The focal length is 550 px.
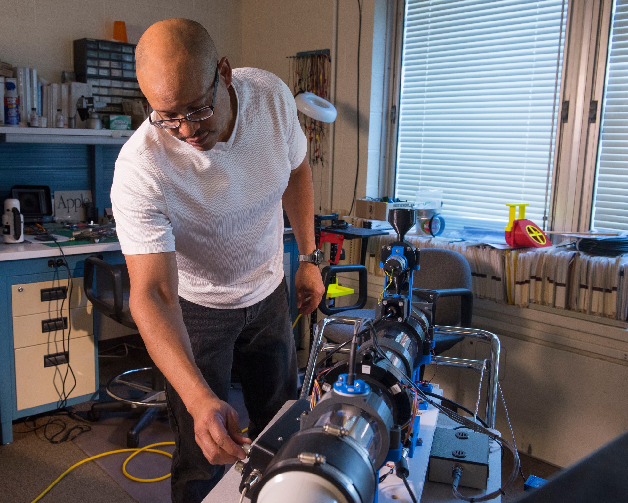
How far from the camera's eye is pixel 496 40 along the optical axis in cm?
280

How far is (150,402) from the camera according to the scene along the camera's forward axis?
8.57 ft

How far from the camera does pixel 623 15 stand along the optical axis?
2368mm

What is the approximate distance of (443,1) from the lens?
302 cm

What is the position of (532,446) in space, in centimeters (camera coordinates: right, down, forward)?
(100, 89, 252)

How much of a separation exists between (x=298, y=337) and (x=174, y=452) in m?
2.15

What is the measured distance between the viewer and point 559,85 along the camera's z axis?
2.58 m

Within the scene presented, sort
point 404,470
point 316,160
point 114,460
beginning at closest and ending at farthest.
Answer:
point 404,470
point 114,460
point 316,160

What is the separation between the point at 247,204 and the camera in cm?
141

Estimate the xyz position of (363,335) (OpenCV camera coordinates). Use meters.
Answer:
(0.09, 0.15, 0.99)

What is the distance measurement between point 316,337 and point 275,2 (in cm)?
288

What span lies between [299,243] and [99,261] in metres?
1.18

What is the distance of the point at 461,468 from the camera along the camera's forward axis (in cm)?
111

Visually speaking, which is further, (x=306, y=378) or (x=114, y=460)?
(x=114, y=460)

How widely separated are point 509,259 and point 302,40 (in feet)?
6.47

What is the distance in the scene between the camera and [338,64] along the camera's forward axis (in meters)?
3.31

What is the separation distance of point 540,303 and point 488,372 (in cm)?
102

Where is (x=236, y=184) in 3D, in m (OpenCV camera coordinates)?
(-0.19, -0.17, 1.38)

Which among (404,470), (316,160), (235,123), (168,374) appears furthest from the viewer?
(316,160)

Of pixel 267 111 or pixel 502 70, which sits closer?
pixel 267 111

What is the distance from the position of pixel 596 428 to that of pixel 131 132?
2793 mm

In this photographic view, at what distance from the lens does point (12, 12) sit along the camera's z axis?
3.00 meters

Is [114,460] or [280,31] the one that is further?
[280,31]
